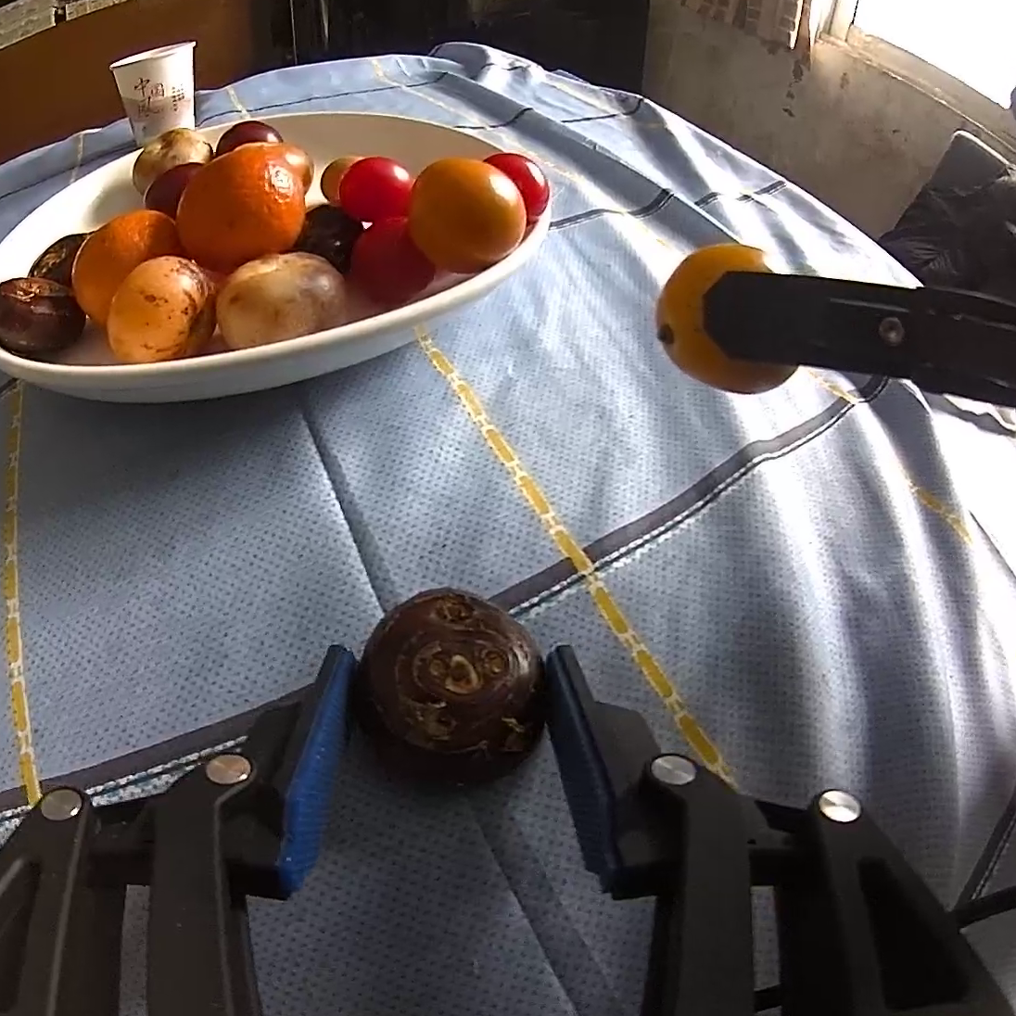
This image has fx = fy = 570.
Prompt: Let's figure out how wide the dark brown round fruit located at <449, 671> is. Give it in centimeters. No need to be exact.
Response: 4

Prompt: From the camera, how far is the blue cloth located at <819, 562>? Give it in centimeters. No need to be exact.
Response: 15

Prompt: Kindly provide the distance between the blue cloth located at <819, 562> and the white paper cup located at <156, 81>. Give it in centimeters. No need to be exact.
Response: 52

